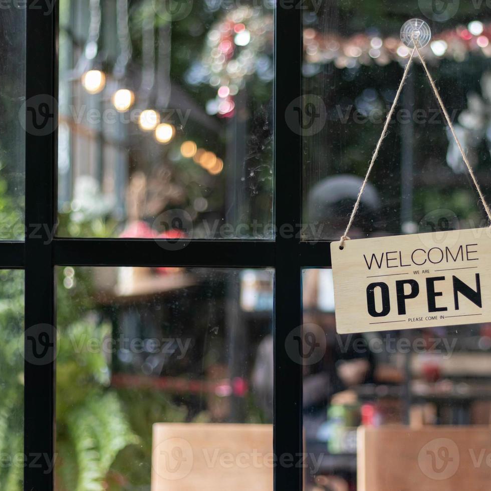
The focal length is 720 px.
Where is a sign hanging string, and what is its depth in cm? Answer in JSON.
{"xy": [386, 132], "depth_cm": 90.5}
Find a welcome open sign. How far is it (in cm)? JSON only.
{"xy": [422, 280], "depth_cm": 81.7}
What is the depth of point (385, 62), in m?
0.903
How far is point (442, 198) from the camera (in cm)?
89.9
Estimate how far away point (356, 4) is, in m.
0.903
